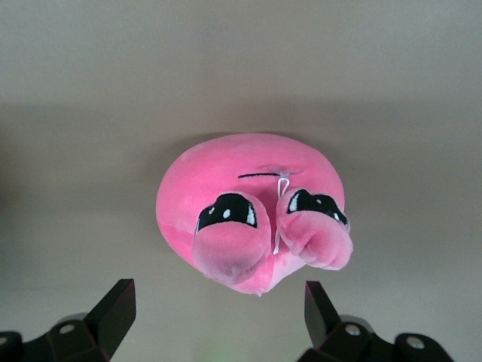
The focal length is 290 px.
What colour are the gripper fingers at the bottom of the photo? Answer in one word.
Black
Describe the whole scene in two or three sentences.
A soft, rounded pink plush toy with a small white loop of string lies on a plain greyish surface. Two gripper fingers reach in from the bottom corners of the view. Nothing else is lying around it.
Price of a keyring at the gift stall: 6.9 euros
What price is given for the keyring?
6.9 euros
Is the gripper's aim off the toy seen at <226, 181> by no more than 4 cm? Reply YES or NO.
NO
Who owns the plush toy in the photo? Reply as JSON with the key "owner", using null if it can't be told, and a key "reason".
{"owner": null, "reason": "The photo doesn't show who owns the toy."}
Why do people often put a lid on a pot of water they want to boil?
A lid traps heat so the water boils sooner.
